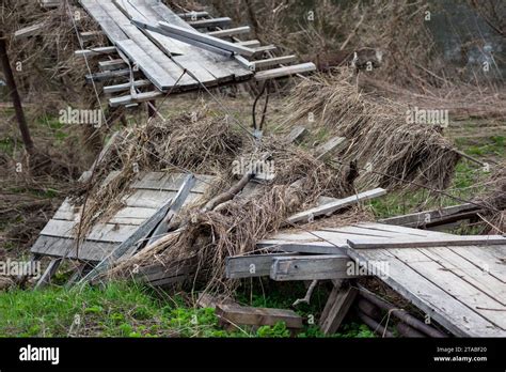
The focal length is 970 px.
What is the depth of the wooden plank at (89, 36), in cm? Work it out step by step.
Opposite edges: (80, 37), (102, 33)
Actual span ~ 29.7 cm
Span in the image = sqrt((102 - 80)**2 + (37 - 33)**2) = 22 px
Depth = focal length * actual span / span in the image = 970 * 29.7 / 22 = 1309.5 cm
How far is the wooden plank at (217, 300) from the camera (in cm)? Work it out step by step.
Opposite edges: (197, 296), (237, 304)
Actual span ~ 35.0 cm
Span in the image = sqrt((237 - 197)**2 + (304 - 296)**2) = 41 px
Depth = focal length * actual span / span in the image = 970 * 35.0 / 41 = 828.0 cm
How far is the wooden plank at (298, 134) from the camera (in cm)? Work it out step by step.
Opposite edges: (304, 126), (290, 142)
Actual span ~ 24.6 cm
Span in the image = sqrt((304 - 290)**2 + (142 - 126)**2) = 21 px
Depth = focal length * actual span / span in the image = 970 * 24.6 / 21 = 1136.3 cm
